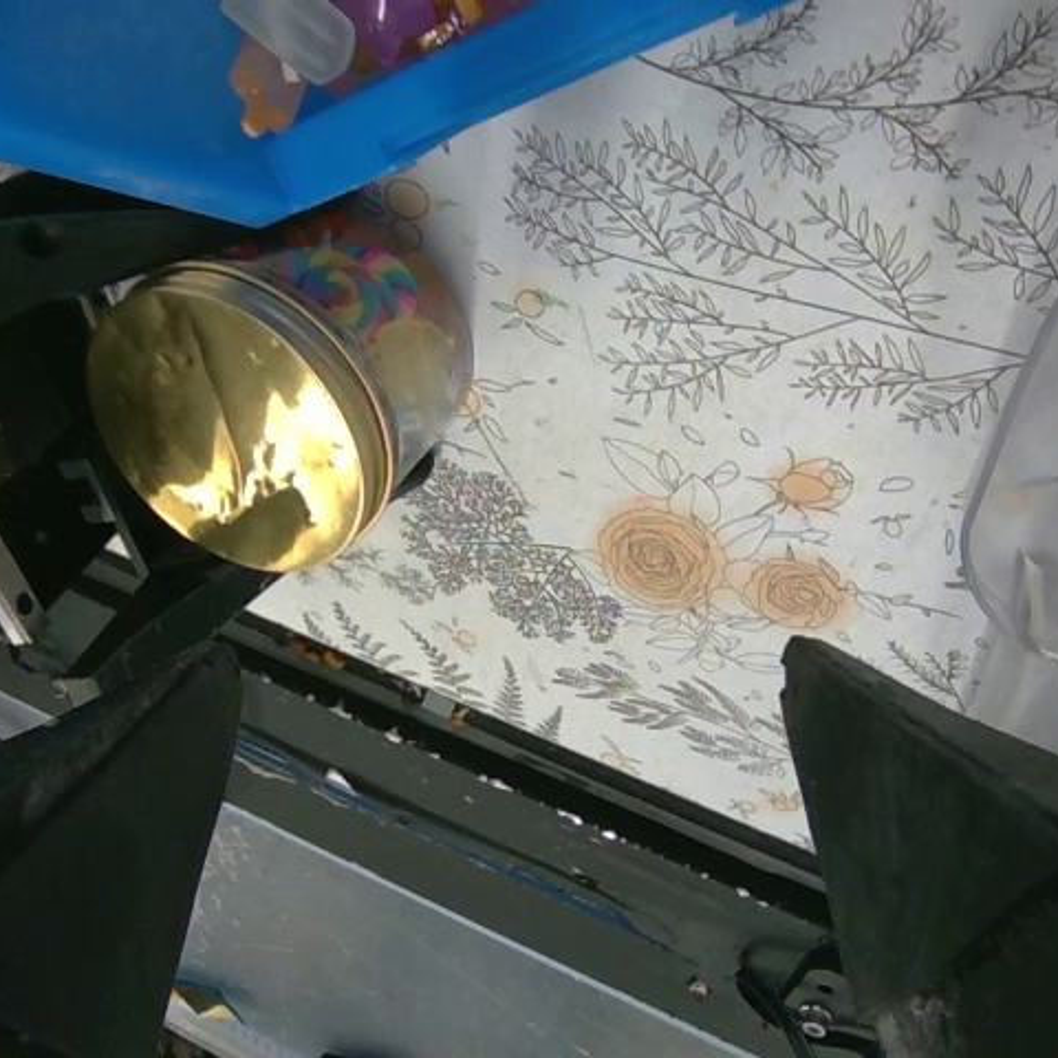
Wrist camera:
Input: Would the round gold lid make it through a 40 millimeters-wide passage? (Y/N)
Output: N.
Input: Guess how far the round gold lid is from the lens.
Output: 231 millimeters.
Input: What's the z-distance of the blue bin from the camera?
Output: 162 millimeters.
Input: I'm wondering how far the round gold lid located at column 228, row 391 is from the blue bin located at column 73, row 87.
Output: 81 millimeters.
